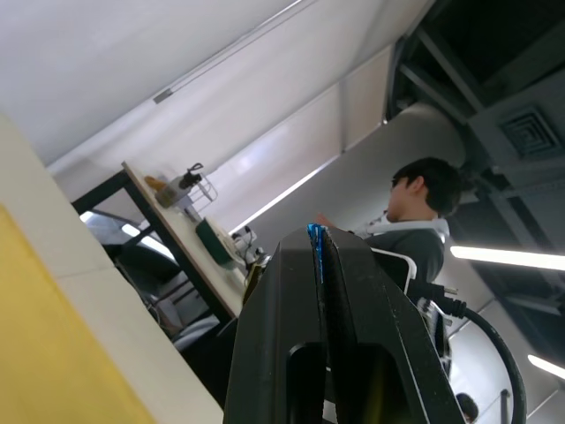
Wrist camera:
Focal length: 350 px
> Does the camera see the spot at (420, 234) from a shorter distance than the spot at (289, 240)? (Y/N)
N
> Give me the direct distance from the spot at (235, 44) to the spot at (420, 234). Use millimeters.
1004mm
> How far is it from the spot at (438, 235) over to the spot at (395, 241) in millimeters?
125mm
